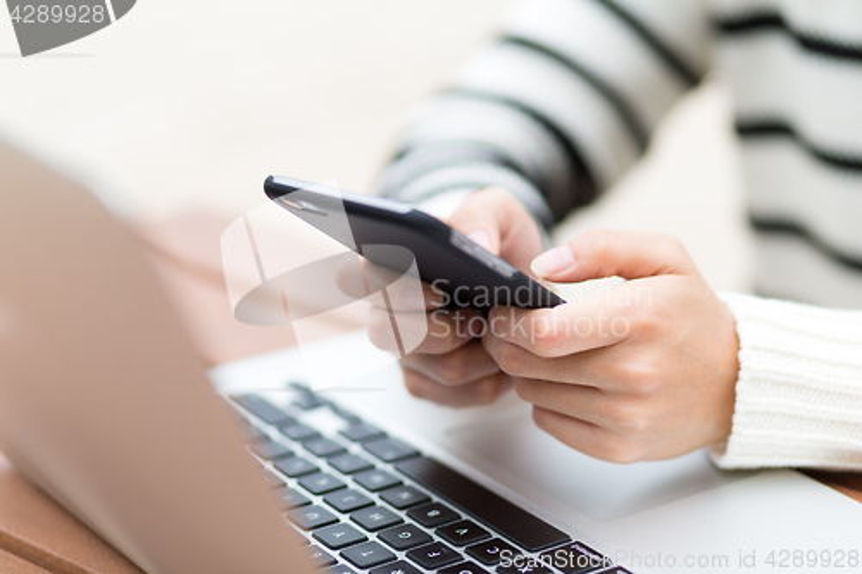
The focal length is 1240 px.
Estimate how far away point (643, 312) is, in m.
0.509
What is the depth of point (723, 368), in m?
0.542
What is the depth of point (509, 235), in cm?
63.2
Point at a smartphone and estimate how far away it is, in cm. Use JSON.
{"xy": [412, 242], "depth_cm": 46.0}
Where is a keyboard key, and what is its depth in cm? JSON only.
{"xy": [483, 504], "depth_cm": 52.7}
